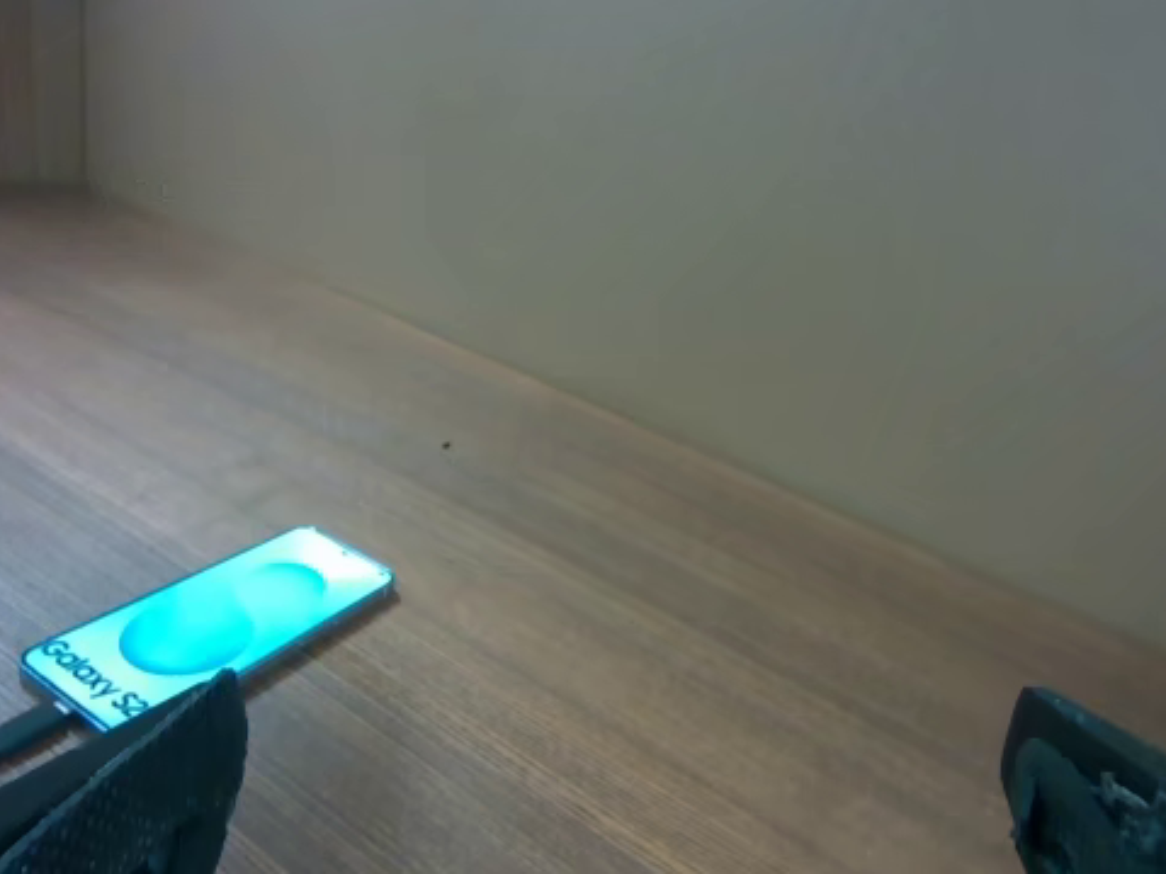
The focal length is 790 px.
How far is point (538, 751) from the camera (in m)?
0.334
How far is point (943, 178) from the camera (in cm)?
53.5
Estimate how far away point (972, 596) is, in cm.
55.7
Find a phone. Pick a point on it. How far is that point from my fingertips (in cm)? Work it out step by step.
Where the fingertips would meet: pixel (624, 724), depth: about 9.5 cm
Phone: pixel (253, 605), depth: about 35.9 cm
Ahead = object depth - fingertip depth = 35.9 - 9.5 = 26.4 cm
Right of the fingertips: about -17.0 cm
Down from the fingertips: about 4.3 cm
Straight-line distance = sqrt(ahead^2 + right^2 + down^2) = sqrt(26.4^2 + (-17.0)^2 + 4.3^2) = 31.7 cm
